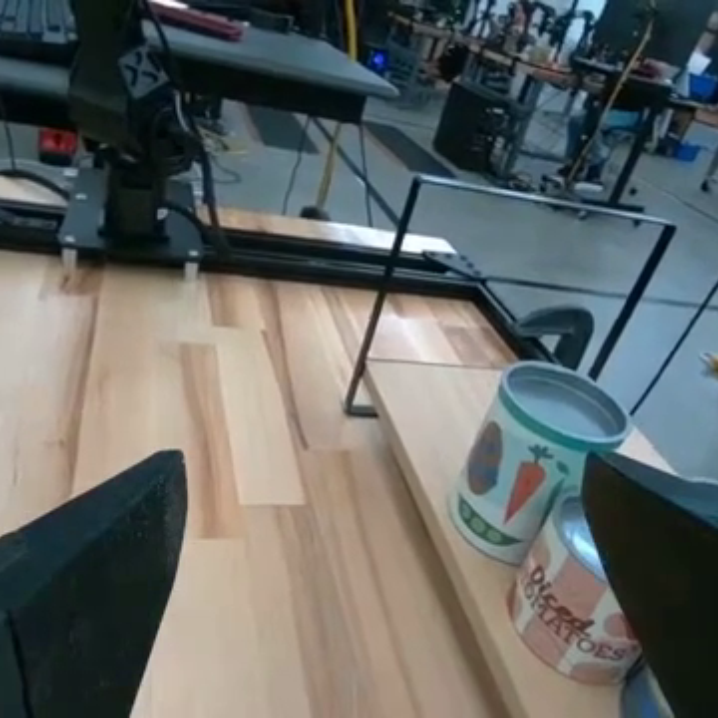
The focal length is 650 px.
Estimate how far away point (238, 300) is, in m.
0.597
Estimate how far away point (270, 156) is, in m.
3.562
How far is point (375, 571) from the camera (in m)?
0.365
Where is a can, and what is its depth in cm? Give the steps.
Pixel: (553, 417)
Endpoints: (460, 529), (586, 380)
Apparent size = sqrt((586 - 460)^2 + (529 - 380)^2) = 195 px
Real size: about 10.0 cm
Distance from the camera = focal length * real size / apparent size = 650 * 10.0 / 195 = 33.3 cm
